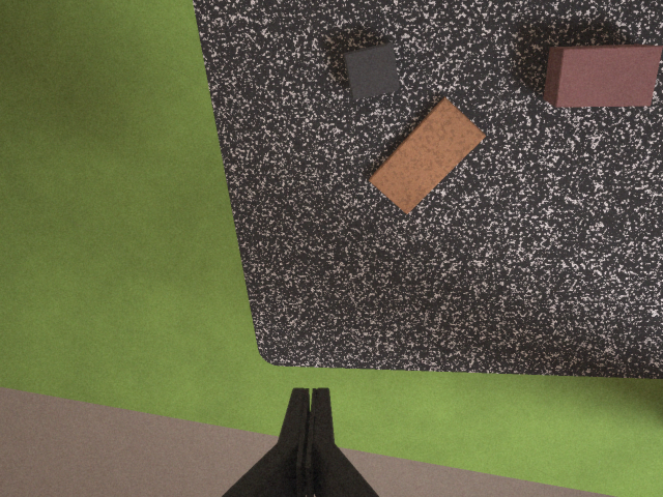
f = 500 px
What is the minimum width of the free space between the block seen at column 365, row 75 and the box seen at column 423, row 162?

24 mm

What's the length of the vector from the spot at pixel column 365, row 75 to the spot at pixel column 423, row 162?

67 mm

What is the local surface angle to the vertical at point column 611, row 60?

90 deg

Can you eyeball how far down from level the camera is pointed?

64 deg

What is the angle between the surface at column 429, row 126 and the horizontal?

1 deg

